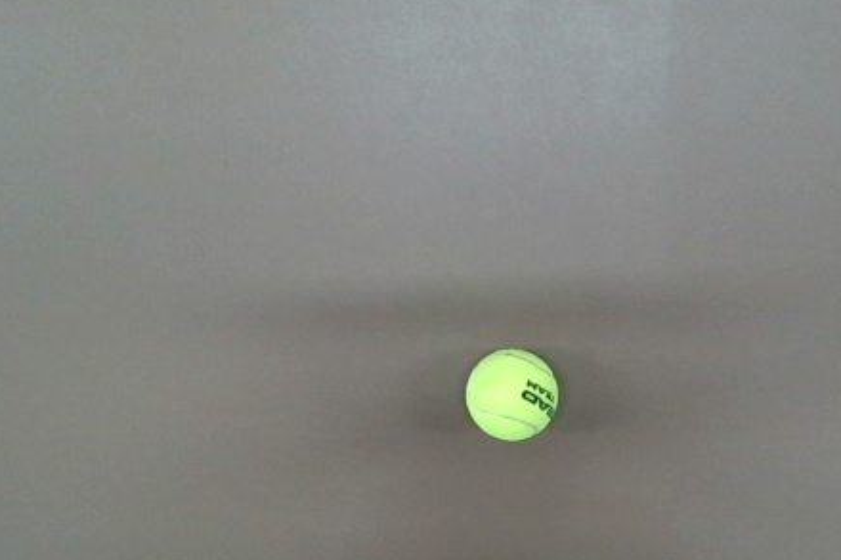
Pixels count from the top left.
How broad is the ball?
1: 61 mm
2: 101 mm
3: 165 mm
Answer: 1
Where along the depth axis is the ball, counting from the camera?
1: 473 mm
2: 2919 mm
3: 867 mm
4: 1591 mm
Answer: 1
